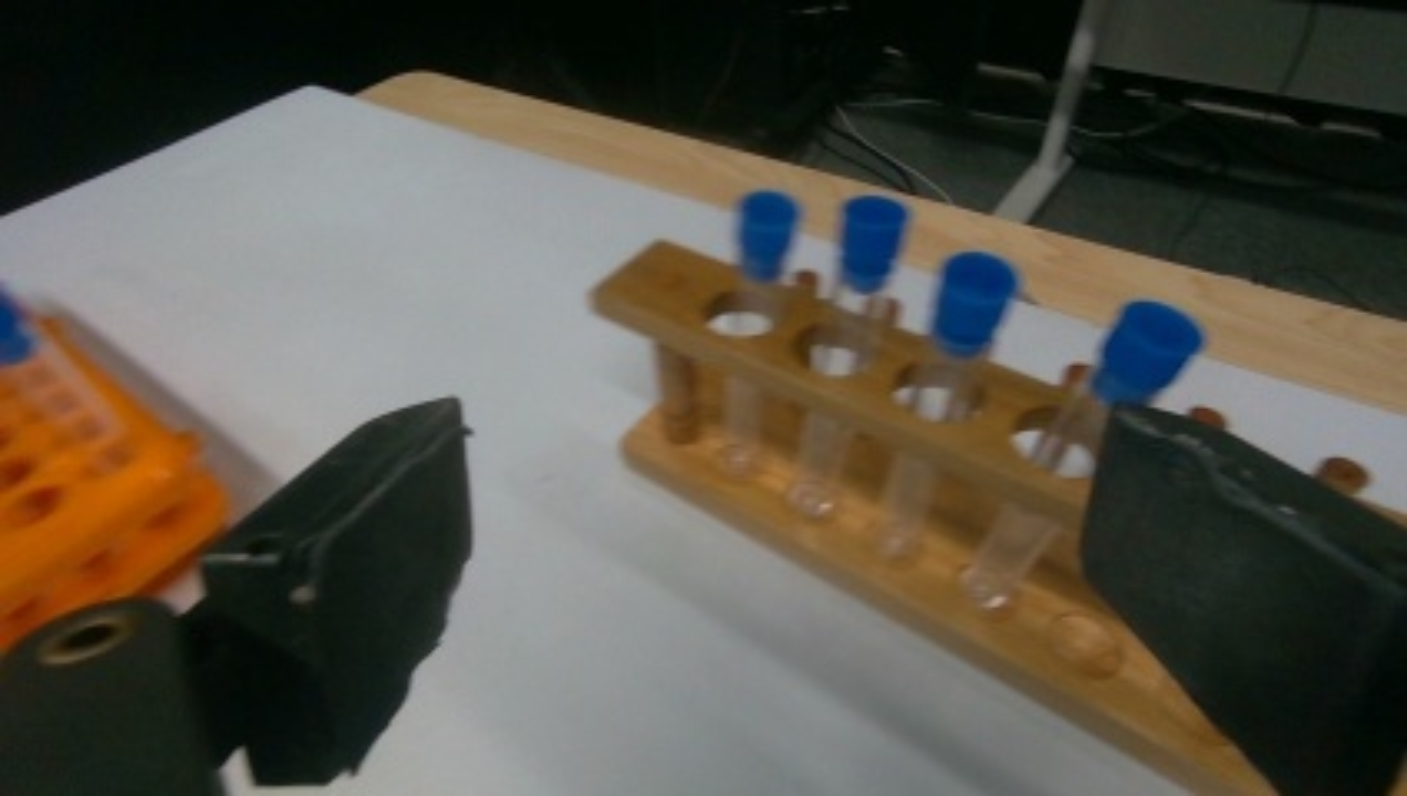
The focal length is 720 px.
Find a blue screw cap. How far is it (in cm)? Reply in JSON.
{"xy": [871, 213], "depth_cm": 17.3}
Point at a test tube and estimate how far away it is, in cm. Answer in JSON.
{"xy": [1156, 336], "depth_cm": 14.0}
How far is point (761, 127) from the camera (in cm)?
166.3
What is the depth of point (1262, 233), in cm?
141.6
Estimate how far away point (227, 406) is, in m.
0.321
